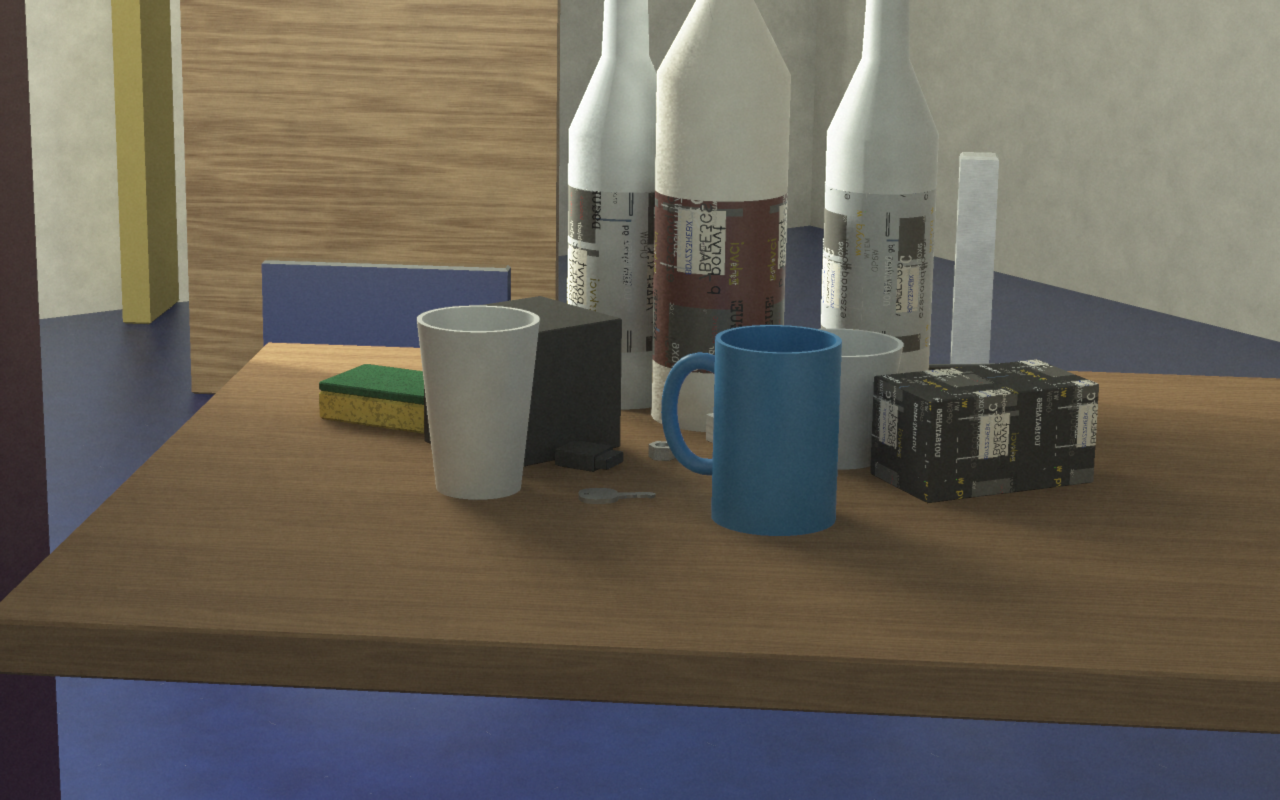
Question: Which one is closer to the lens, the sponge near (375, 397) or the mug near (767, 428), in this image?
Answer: The mug

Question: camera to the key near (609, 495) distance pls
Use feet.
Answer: Approx. 5.0 ft

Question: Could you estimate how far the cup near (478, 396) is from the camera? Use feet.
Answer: Approx. 5.0 ft

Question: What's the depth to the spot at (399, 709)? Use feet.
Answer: Approx. 9.6 ft

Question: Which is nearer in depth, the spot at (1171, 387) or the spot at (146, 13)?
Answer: The spot at (1171, 387)

